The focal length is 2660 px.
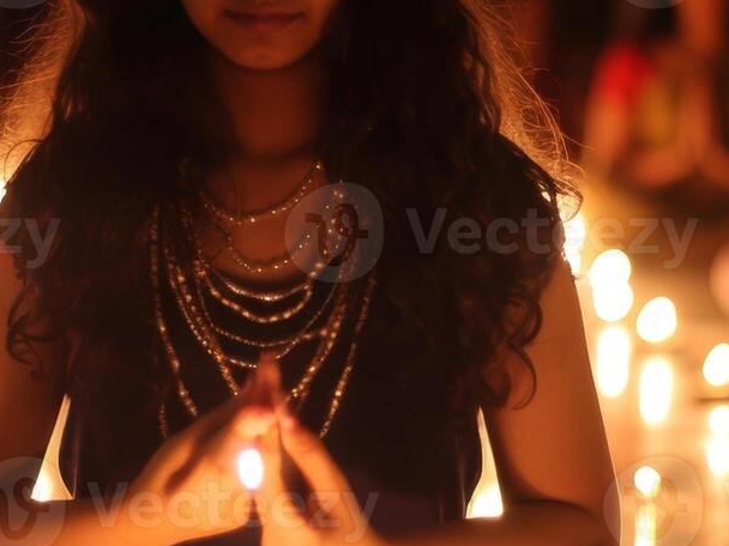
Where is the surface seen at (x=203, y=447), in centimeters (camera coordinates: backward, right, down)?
(-231, -14, 15)

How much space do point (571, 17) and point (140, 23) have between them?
9241 mm

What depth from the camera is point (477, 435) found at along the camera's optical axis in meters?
2.75

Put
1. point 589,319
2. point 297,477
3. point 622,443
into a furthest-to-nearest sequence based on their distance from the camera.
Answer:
point 589,319
point 622,443
point 297,477

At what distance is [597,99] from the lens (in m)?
9.14

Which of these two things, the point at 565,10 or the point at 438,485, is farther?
the point at 565,10

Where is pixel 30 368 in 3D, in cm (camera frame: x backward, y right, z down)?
(-269, -34, 10)

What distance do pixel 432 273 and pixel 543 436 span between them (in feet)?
0.64

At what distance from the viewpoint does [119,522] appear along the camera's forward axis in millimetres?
2443

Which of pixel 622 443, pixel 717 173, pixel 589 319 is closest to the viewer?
pixel 622 443

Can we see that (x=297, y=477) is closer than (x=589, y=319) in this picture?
Yes

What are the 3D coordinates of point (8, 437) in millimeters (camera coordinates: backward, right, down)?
(-2688, -360, 167)

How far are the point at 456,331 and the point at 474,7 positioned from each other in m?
0.38

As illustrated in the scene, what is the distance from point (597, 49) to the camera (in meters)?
11.7

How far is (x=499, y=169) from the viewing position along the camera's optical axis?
2.72 meters

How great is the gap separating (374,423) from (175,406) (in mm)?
201

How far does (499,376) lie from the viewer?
265 cm

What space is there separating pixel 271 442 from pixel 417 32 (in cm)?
60

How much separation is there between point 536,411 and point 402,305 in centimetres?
17

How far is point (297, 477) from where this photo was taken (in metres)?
2.44

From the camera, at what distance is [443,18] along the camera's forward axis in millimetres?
2753

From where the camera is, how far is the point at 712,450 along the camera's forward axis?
16.6 feet

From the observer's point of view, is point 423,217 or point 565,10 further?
point 565,10
